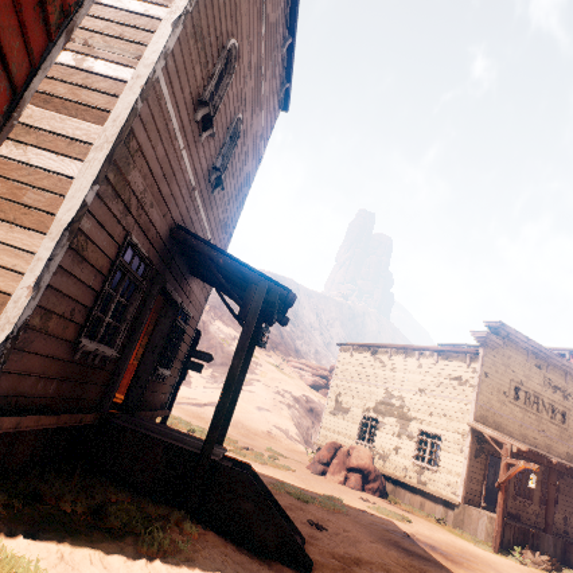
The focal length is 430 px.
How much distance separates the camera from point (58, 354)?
4.80 metres

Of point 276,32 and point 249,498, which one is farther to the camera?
point 276,32

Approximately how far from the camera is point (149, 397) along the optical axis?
371 inches

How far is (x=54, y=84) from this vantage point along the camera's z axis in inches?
177

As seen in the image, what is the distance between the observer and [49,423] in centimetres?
494

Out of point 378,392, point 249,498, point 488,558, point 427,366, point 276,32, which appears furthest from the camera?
point 378,392

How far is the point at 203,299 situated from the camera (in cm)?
1159

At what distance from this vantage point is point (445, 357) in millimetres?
21942

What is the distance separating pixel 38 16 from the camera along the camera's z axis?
2192 millimetres

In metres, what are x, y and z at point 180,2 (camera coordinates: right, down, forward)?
(-1.29, -3.48, 4.87)

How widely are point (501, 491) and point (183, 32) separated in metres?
17.7

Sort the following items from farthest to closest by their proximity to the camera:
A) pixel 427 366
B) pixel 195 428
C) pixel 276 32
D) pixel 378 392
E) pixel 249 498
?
pixel 378 392
pixel 427 366
pixel 195 428
pixel 276 32
pixel 249 498

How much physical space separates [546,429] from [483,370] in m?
5.28

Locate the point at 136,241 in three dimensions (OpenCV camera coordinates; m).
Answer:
(-2.07, -0.64, 5.79)

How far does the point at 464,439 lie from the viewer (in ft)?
64.4

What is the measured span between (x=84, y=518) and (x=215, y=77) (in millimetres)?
6494

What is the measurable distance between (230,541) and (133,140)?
5662 mm

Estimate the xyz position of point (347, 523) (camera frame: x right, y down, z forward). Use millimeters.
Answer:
(1475, 5806, 11457)

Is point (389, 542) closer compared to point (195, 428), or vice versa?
point (389, 542)

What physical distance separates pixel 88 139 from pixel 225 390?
3.98 metres

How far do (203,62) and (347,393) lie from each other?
76.1ft

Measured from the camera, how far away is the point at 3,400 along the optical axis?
13.4ft

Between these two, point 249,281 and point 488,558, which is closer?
point 249,281
